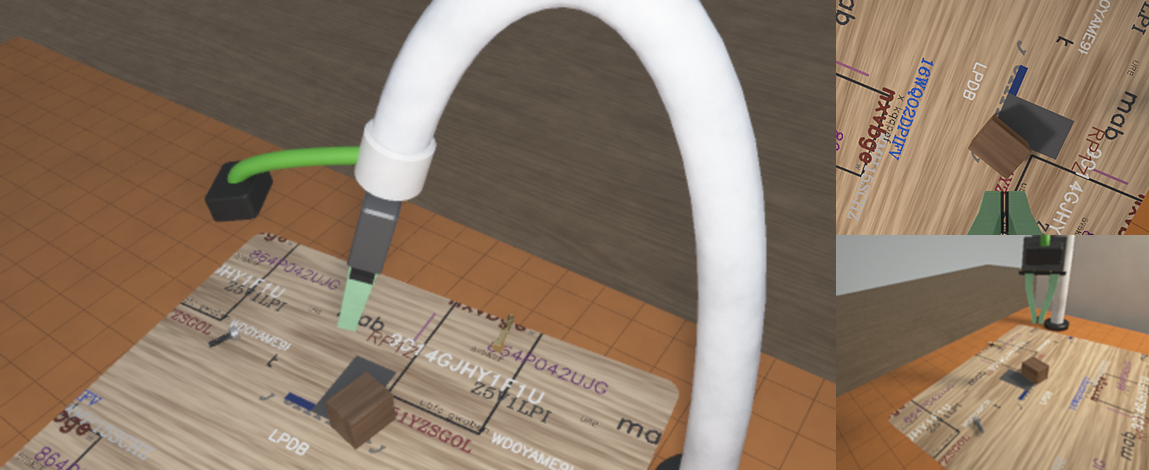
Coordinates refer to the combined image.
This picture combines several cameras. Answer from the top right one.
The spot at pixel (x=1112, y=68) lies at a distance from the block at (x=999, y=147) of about sixteen centimetres.
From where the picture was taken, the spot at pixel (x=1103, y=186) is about twenty-nine centimetres away.
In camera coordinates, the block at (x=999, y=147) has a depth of twenty-four centimetres.
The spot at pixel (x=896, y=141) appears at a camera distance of twenty-nine centimetres.
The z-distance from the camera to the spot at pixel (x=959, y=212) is thirty centimetres.
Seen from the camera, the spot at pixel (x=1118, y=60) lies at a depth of twenty-six centimetres.
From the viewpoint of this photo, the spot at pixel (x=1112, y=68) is twenty-seven centimetres away.
